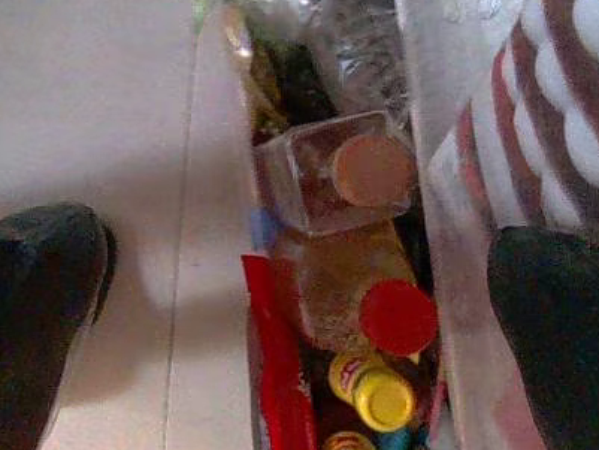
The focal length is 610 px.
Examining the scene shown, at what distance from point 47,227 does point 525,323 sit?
0.070 meters

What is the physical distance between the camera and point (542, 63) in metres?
0.099

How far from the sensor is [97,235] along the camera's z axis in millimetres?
101

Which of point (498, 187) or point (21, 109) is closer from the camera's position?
point (498, 187)

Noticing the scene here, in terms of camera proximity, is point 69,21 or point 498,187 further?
point 69,21

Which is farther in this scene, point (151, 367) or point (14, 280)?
point (151, 367)

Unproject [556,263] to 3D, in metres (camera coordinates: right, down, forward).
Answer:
(0.034, 0.005, 0.083)

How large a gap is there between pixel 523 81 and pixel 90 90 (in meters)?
0.563

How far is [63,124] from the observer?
1.953 feet

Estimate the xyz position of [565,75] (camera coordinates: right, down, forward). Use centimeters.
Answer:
(4.1, -2.3, 9.5)

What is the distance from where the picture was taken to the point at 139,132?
0.610 meters

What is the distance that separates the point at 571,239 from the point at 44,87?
1.963 feet

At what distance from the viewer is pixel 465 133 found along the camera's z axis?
132 mm

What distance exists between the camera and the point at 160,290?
621mm

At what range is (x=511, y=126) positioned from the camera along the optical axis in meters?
0.112

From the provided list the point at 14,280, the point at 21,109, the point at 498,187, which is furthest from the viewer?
the point at 21,109

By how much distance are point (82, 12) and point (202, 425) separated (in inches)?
17.47

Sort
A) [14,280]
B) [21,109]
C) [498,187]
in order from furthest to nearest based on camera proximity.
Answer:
[21,109] → [498,187] → [14,280]

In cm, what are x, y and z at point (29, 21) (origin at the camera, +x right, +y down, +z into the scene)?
(-27.3, -20.5, 57.9)

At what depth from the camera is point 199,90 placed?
0.619 meters

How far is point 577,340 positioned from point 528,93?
0.045 metres

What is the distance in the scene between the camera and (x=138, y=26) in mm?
601
